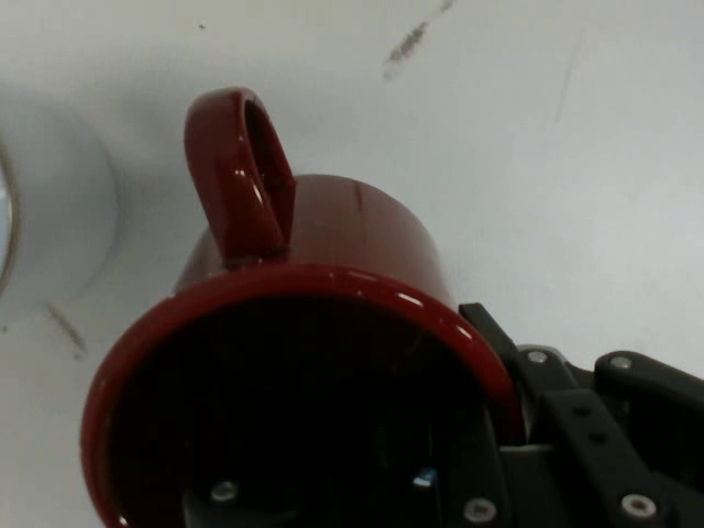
### How far apart, point to point, are point 33,231 and point 523,179, in cm? Leave out the unit.
20.3

### What's the straight distance from point 684,106 over to point 310,39, in cm? Leave out the unit.
16.9

### how far away is point 310,39 from the camera in this shot
Use cm. Leave out the unit.
30.0

### Can you measure point 482,242 to point 469,140, in cm? Leave out the unit.
4.7

### Estimate the distance from the camera to point 614,106. Use cm. Leave out the unit.
29.9

### whats closer to the camera point 33,231 or point 469,140
point 33,231

### Please report the distance between the lens and point 523,179. Use cm. Leave out the unit.
30.4

### Give me the range from the camera to point 684,106. Use cm. Leave out the unit.
29.8

